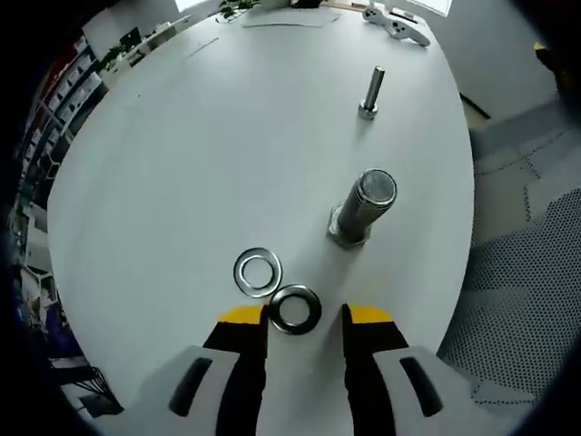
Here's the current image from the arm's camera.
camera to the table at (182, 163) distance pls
around 0.164 metres

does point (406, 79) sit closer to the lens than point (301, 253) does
no

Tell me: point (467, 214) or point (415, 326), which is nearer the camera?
point (415, 326)

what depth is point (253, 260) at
around 0.136 metres

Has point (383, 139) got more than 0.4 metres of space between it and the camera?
no

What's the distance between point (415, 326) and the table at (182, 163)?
around 0.263 metres

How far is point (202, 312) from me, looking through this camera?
around 0.125 metres

